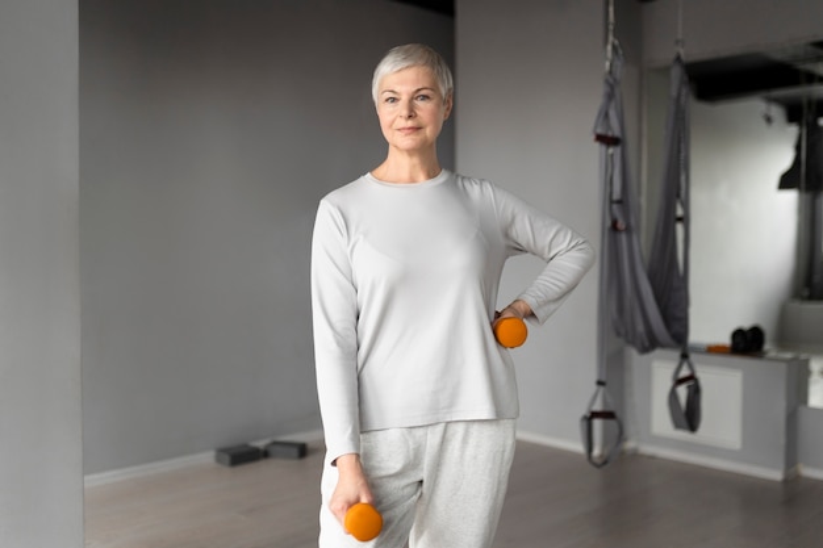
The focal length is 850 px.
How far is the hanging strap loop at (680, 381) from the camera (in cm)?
369.3
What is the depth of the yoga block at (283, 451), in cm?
424.2
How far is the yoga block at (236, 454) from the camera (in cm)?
415.6
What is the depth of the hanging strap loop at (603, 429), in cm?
343.9
